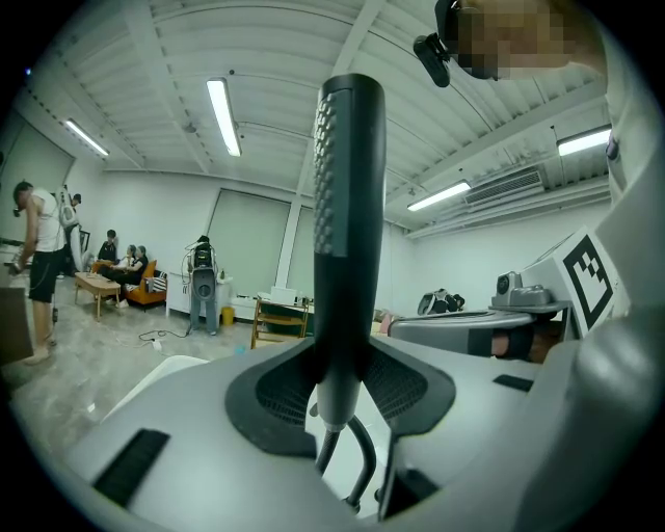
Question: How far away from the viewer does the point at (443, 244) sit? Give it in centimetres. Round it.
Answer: ~319 centimetres

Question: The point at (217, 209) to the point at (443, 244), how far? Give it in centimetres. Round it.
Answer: ~491 centimetres

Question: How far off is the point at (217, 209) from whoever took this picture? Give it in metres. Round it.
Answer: ~2.63 metres

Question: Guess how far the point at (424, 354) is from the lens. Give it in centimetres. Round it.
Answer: ~7 centimetres

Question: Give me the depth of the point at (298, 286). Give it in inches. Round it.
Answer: ~124 inches

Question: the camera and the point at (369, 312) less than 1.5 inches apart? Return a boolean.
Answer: false

